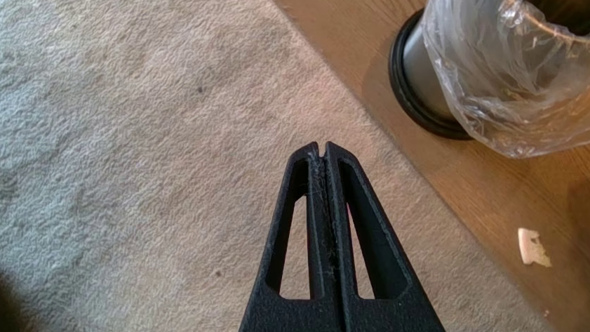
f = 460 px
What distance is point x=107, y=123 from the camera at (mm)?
707 mm

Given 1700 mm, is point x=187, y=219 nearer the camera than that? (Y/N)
Y

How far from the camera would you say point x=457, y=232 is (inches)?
27.7 in

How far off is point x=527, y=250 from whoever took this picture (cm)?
70.7 cm

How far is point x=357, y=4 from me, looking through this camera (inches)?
31.0 in

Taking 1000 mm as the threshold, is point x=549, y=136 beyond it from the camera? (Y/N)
N

